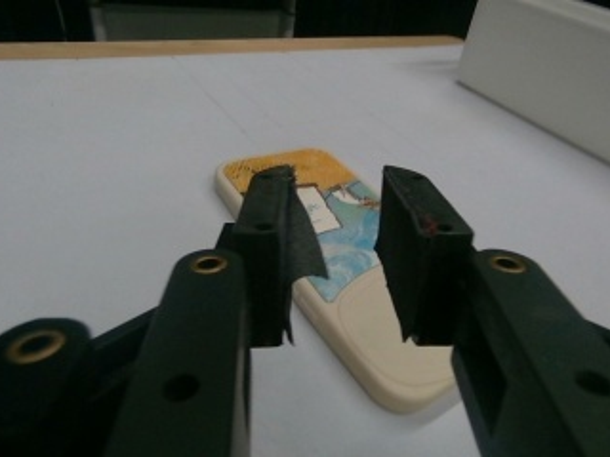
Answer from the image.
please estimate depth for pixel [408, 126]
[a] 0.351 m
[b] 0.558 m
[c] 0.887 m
a
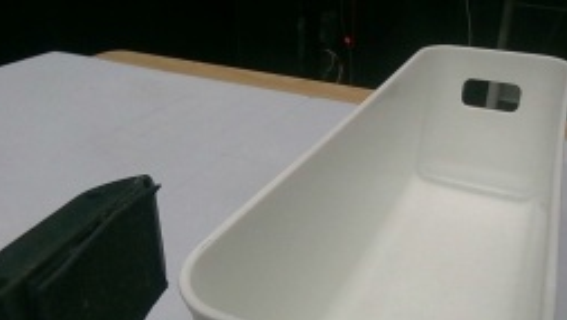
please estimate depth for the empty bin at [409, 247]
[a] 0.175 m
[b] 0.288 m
b
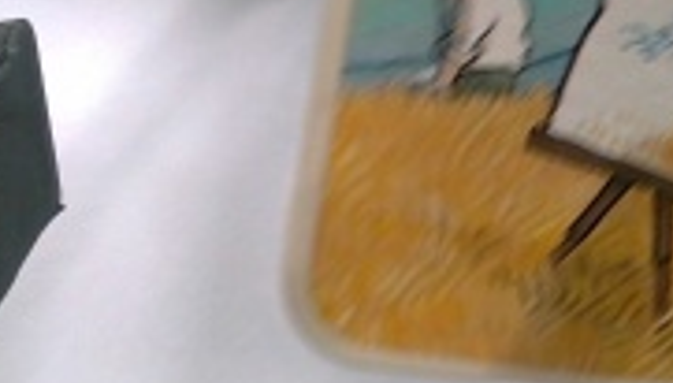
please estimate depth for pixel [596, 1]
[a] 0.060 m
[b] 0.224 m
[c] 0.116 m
c
